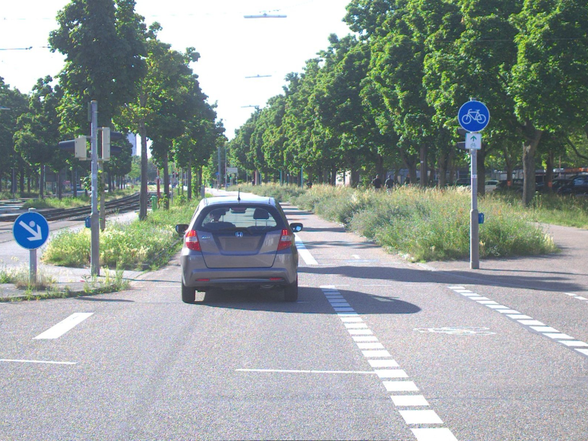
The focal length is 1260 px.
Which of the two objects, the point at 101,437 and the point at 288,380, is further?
the point at 288,380

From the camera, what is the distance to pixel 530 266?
24.2m

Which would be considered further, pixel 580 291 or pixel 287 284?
pixel 580 291

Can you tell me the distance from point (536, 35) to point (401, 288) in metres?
22.3

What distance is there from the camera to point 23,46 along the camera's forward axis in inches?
1467

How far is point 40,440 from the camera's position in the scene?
8013mm

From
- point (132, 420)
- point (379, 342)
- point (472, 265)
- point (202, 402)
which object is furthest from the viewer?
point (472, 265)

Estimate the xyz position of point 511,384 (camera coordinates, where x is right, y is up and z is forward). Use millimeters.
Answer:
(1787, -1344, 10353)

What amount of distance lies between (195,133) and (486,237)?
121 ft

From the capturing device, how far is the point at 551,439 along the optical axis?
317 inches

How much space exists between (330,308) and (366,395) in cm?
740

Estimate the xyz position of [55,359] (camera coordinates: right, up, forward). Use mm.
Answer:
(-2233, -1294, 11820)

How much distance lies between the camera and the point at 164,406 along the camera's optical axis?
923 cm

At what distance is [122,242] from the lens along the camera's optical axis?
27.2 metres

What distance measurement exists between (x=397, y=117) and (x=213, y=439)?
220ft

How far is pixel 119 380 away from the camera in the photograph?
34.8 feet

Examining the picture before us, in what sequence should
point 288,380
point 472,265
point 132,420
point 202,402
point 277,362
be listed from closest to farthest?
point 132,420 < point 202,402 < point 288,380 < point 277,362 < point 472,265

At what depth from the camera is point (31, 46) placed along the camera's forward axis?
3728cm

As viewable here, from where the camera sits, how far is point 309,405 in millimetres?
9408

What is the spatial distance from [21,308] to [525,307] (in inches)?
271

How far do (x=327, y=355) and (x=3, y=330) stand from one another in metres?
4.29

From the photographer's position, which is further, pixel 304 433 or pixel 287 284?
pixel 287 284

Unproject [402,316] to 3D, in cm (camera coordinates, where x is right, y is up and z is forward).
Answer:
(136, -120, 1575)
